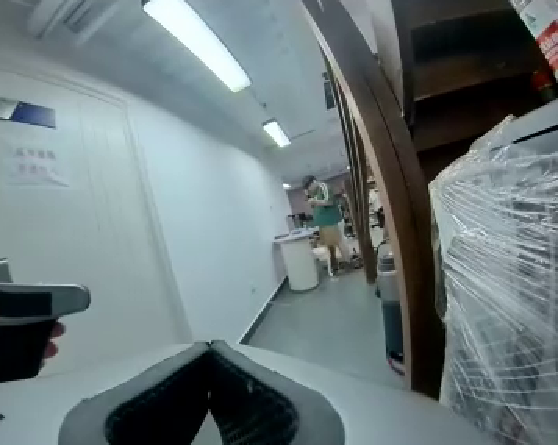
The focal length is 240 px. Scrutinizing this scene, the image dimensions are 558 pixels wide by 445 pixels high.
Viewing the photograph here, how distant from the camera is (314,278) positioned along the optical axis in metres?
3.244

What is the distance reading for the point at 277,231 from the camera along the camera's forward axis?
392.3 cm

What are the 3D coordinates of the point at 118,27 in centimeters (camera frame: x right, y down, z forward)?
(-97.6, -136.6, 107.8)

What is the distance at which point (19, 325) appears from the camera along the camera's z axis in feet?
0.305

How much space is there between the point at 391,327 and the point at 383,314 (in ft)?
0.308

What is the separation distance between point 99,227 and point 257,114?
2820 millimetres

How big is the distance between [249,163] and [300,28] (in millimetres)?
1943

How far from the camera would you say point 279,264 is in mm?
3568

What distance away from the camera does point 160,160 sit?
1449 millimetres

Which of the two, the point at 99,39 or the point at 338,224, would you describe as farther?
the point at 338,224

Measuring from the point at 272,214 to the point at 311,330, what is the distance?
86.44 inches

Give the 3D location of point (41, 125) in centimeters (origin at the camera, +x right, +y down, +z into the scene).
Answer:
(-99.7, -45.4, 65.0)

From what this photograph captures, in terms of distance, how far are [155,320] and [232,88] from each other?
1890 mm

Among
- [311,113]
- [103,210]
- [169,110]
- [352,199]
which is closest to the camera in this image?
[103,210]

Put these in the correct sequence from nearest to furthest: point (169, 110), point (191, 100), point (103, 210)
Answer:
point (103, 210)
point (169, 110)
point (191, 100)

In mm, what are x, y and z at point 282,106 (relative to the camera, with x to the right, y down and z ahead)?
(98, -1598, 3168)

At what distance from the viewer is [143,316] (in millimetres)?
991

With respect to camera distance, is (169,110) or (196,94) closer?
(169,110)

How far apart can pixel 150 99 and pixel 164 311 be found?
1.547m

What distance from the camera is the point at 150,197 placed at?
1.261 meters

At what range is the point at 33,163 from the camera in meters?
0.600

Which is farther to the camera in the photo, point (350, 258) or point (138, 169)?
point (350, 258)

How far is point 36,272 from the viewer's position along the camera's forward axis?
1.793 ft
